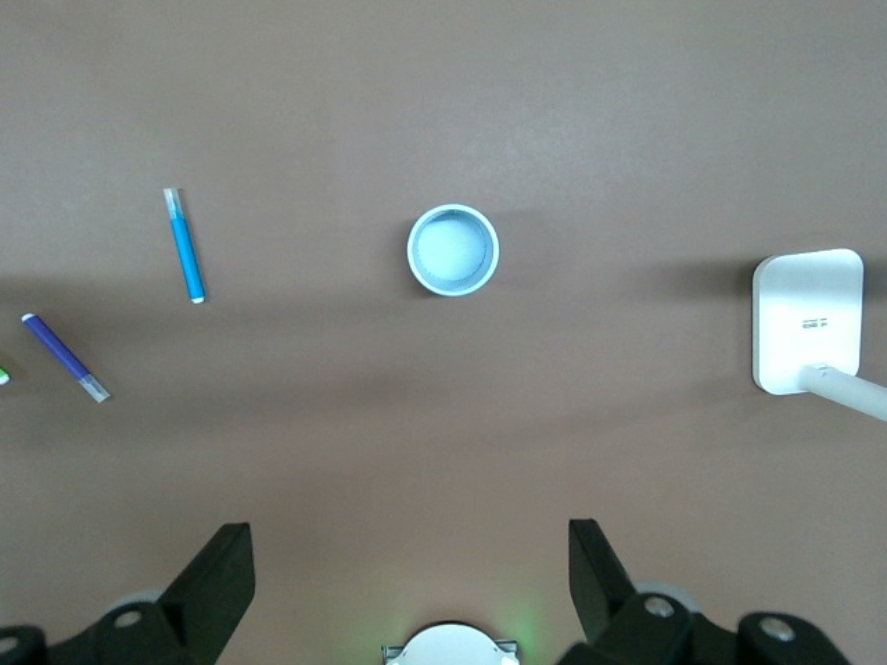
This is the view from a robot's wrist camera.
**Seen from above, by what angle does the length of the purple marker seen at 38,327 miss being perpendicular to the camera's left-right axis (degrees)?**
Approx. 39 deg

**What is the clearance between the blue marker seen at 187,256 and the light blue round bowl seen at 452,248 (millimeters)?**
Approx. 251 mm

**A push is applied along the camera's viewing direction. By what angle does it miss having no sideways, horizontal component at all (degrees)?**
Approx. 13 deg

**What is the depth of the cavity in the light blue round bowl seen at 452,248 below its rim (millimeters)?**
Approx. 85 mm

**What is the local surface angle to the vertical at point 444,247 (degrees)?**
Approx. 81 deg

